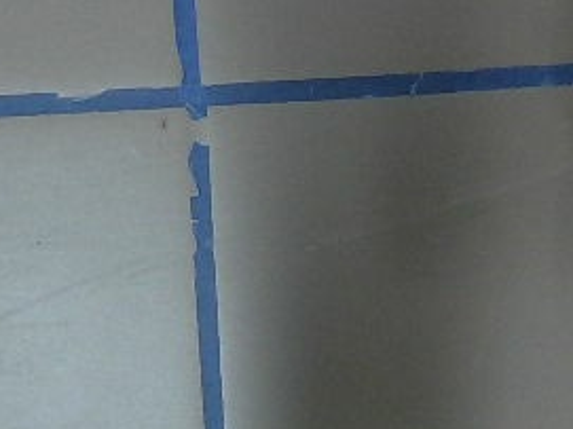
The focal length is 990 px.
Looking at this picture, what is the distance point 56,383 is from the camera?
0.48 metres

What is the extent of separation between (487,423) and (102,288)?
0.656 feet

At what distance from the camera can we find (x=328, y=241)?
18.59 inches

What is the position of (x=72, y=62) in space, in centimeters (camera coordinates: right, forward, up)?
(-9.8, 45.9, 6.9)

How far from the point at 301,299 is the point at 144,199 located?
0.09 meters

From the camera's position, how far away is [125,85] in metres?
0.46

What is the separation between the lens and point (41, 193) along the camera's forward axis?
0.47 metres

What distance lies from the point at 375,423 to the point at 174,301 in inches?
4.57

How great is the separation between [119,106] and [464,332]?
19.6cm

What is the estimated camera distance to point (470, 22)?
1.519 ft

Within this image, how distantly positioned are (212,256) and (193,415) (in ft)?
0.26

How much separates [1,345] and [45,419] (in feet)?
0.14

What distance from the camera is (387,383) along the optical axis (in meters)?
0.48

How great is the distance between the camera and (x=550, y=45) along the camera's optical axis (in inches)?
18.33

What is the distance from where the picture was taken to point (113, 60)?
0.46 m

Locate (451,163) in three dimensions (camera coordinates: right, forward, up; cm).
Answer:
(7.7, 47.0, 2.3)

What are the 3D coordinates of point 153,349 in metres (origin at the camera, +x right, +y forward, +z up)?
(-0.065, 0.476, -0.066)

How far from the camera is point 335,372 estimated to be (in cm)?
48.0
